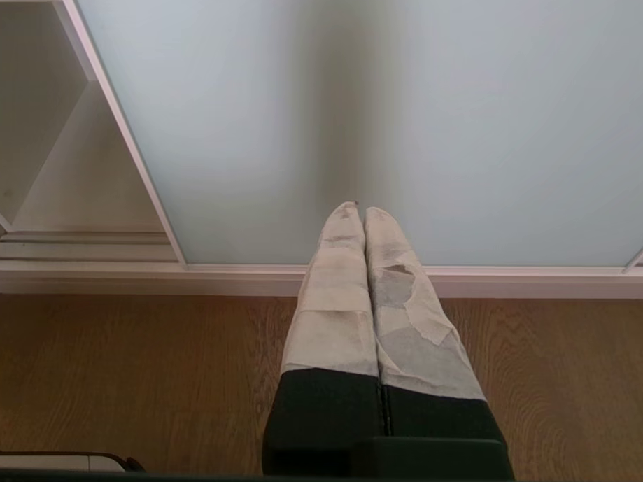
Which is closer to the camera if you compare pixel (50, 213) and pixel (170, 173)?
pixel (170, 173)
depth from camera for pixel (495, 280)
34 in
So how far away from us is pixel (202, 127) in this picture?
23 in
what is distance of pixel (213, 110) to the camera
22 in
